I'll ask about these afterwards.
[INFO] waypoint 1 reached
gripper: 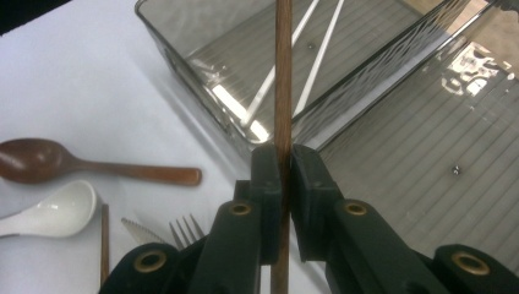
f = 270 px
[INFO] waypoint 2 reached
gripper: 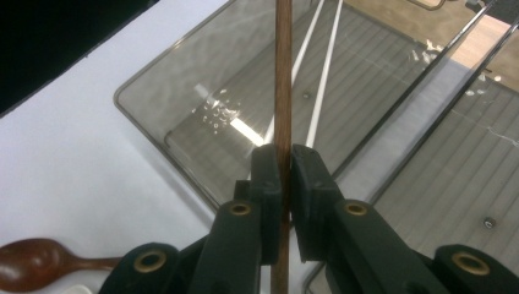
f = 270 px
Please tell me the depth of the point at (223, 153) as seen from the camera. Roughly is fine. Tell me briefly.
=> Depth: 0.24 metres.
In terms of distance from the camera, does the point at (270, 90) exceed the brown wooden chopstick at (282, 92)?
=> yes
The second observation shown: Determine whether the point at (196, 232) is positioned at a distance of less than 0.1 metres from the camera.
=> no
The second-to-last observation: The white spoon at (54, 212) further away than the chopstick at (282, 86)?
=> yes
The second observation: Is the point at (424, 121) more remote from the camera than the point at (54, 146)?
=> no
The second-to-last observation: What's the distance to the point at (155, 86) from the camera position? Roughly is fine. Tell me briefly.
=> 0.27 metres.
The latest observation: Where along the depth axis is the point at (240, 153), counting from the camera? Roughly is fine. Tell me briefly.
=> It's 0.24 metres away.
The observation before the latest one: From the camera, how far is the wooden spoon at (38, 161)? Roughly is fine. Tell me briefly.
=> About 0.22 metres.
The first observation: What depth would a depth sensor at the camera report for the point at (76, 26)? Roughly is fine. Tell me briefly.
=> Roughly 0.30 metres.
